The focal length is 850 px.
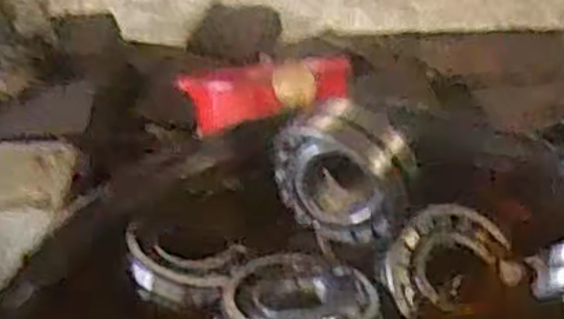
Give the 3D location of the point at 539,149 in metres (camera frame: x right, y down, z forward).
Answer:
(0.216, -0.008, 0.698)

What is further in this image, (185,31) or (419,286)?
(185,31)

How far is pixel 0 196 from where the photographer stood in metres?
0.921

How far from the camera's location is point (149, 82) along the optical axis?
1.174 m

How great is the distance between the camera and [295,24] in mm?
1380

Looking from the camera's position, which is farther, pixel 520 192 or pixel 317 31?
pixel 317 31

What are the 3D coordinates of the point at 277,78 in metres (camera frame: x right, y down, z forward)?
(-0.003, -0.068, 0.710)

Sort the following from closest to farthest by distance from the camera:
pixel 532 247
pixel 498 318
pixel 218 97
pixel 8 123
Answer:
1. pixel 498 318
2. pixel 532 247
3. pixel 218 97
4. pixel 8 123

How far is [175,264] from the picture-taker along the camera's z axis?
686 mm

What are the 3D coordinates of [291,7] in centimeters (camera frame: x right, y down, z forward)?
(1.7, -25.7, 144.7)

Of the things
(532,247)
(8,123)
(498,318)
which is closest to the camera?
(498,318)

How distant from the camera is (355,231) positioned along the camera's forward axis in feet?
2.177

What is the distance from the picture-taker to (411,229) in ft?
2.178

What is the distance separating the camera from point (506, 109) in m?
1.167

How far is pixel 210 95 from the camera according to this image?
34.38 inches

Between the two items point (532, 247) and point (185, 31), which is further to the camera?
point (185, 31)

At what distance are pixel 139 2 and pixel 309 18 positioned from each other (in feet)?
0.925

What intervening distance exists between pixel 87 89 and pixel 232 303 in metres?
0.628

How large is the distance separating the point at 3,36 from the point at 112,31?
0.457 ft

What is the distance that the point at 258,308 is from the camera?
61.5 cm

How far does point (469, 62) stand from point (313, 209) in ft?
2.320

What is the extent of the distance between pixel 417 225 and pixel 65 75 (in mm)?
652

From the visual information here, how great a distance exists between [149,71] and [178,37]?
15.3cm
